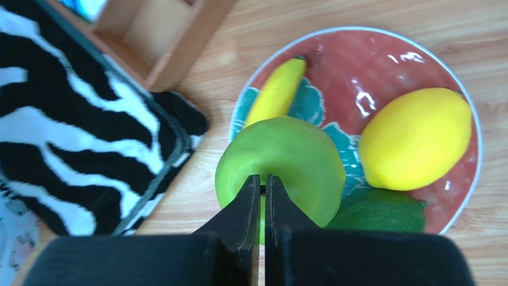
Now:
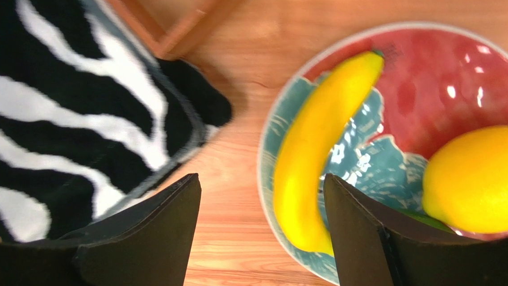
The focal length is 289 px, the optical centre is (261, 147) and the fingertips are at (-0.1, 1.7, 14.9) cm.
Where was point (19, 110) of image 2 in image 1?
[71, 144]
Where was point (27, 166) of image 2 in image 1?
[78, 183]
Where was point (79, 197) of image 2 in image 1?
[111, 203]
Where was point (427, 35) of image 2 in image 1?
[337, 36]
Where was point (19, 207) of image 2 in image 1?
[75, 215]
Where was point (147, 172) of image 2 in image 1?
[151, 176]
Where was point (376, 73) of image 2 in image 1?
[299, 72]
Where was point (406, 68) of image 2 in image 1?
[331, 65]
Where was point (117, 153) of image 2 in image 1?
[133, 166]
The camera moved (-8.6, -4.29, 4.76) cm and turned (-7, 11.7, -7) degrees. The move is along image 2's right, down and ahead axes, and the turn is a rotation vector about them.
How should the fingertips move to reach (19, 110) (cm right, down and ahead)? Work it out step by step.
Match in image 1: (71, 144)
Lens distortion: small
With the camera's turn undone = (71, 144) rotated by (7, -11.7, 7) degrees = (-28, 73)
Parallax in x = -28 - 19 = -47 px
Pixels from centre = -28 - 261 = -289 px
Depth = (focal length * move right - pixels from centre * move ahead) / parallax = (289 * (-8.6) - (-289) * 4.76) / (-47) = (-2485.4 - (-1375.64)) / (-47) = -1109.76 / (-47) = 23.6 cm
Right of the camera ≈ -20.1 cm
Down from the camera ≈ -3.1 cm
From the fingertips = (right, down, depth) - fingertips = (-20.1, -3.1, 23.6) - (-0.1, 1.7, 14.9) = (-20.0, -4.8, 8.7) cm
Is that point where the fingertips would close? no
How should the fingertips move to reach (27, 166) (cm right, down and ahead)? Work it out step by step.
Match in image 1: (78, 183)
Lens distortion: small
With the camera's turn undone = (78, 183) rotated by (7, -11.7, 7) degrees = (-19, 120)
Parallax in x = -19 - 27 = -46 px
Pixels from centre = -19 - 261 = -280 px
Depth = (focal length * move right - pixels from centre * move ahead) / parallax = (289 * (-8.6) - (-280) * 4.76) / (-46) = (-2485.4 - (-1332.8)) / (-46) = -1152.6 / (-46) = 25.1 cm
Right of the camera ≈ -20.7 cm
Down from the camera ≈ 1.7 cm
From the fingertips = (right, down, depth) - fingertips = (-20.7, 1.7, 25.1) - (-0.1, 1.7, 14.9) = (-20.6, 0.0, 10.2) cm
Is that point where the fingertips would close? no
